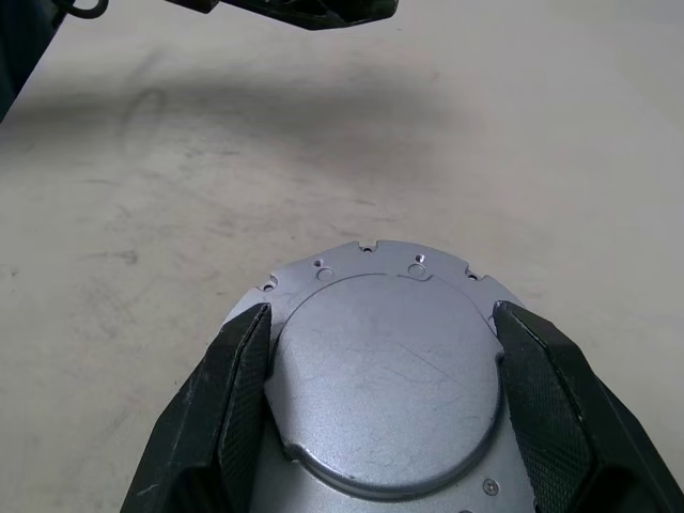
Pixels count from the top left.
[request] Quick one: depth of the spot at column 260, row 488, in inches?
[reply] about 3.2 in
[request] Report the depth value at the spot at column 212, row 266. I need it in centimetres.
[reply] about 15.6 cm
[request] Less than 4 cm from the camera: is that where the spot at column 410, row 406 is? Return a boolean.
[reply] false
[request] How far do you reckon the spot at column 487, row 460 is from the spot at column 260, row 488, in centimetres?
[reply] about 4.5 cm
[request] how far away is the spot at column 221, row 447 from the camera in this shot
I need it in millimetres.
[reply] about 64 mm
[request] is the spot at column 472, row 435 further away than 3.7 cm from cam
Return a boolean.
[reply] true
